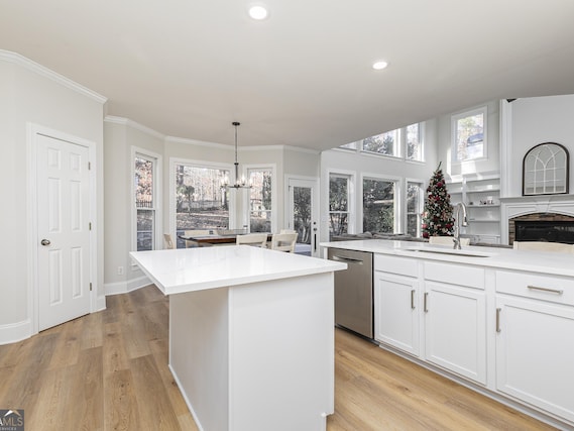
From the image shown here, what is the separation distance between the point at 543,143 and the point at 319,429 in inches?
326

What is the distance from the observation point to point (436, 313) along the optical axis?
2067mm

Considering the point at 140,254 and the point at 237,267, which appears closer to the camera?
the point at 237,267

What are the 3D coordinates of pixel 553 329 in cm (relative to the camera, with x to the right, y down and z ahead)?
(139, 60, 154)

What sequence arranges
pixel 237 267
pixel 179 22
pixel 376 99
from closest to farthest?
pixel 237 267
pixel 179 22
pixel 376 99

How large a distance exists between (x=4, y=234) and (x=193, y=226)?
3.25 metres

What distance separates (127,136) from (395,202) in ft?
23.7

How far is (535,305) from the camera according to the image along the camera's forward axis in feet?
5.27

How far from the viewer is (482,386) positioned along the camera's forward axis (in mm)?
1836

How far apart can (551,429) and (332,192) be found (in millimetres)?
6128

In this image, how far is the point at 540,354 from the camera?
5.20 feet

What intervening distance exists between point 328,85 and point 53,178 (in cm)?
315

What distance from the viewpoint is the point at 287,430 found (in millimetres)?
1379

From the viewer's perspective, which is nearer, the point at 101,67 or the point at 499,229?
the point at 101,67

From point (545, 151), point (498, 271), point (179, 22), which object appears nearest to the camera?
point (498, 271)

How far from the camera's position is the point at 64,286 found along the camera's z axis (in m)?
3.10

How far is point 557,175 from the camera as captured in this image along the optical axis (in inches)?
258

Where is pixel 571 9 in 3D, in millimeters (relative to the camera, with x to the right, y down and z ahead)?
(2019, -1463, 2090)

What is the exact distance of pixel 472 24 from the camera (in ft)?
7.34

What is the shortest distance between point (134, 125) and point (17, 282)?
281cm

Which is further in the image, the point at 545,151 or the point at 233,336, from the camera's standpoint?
the point at 545,151

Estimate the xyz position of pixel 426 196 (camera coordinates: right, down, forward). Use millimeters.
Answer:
(4430, -613, 9304)

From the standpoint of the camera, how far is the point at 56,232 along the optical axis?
3034 millimetres
